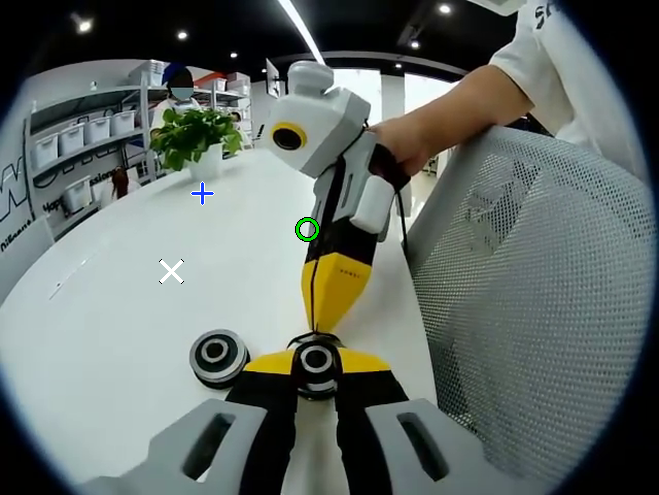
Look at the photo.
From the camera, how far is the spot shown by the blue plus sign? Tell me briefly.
52.7 cm from the camera.

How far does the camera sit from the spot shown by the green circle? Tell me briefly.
Approximately 30.8 cm.

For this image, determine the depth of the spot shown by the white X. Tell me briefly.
Roughly 22.4 cm from the viewpoint.

